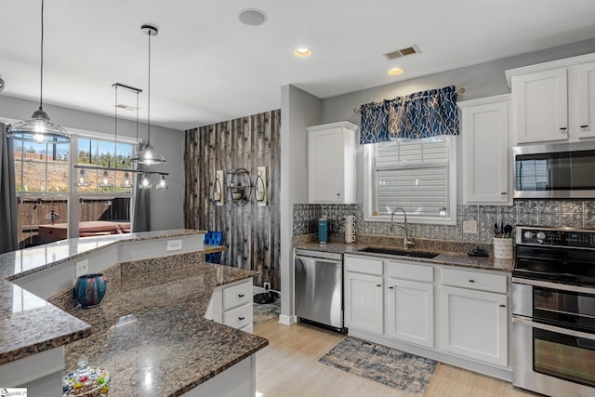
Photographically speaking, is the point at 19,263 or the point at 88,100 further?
the point at 88,100

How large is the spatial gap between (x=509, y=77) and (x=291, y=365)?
3196mm

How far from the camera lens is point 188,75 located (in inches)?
137

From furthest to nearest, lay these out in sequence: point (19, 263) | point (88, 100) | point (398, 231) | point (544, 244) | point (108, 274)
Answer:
point (88, 100)
point (398, 231)
point (544, 244)
point (108, 274)
point (19, 263)

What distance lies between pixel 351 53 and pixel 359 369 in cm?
287

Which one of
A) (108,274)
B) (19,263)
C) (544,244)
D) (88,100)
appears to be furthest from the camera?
(88,100)

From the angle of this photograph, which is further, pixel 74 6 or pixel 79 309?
pixel 74 6

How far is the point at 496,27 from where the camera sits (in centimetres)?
253

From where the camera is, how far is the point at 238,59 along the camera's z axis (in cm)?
307

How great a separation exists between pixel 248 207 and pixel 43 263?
12.4ft

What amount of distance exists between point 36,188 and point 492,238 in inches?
223

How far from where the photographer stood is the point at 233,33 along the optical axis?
8.54 ft

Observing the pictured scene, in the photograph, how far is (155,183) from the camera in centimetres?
571

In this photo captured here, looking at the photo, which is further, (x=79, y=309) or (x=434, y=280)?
(x=434, y=280)

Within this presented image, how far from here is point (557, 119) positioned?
98.2 inches

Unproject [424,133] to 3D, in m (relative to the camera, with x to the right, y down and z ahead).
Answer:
(1.40, -0.72, 3.44)

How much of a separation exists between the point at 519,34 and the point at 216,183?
4549 millimetres

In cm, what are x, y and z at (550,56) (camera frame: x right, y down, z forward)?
(232, -130, 286)

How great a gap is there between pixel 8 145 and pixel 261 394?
14.0 ft

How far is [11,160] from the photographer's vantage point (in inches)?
155

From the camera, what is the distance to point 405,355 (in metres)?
2.96

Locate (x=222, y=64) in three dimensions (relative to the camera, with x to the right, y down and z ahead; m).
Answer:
(-0.77, -1.37, 3.21)

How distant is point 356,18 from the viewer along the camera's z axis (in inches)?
94.3
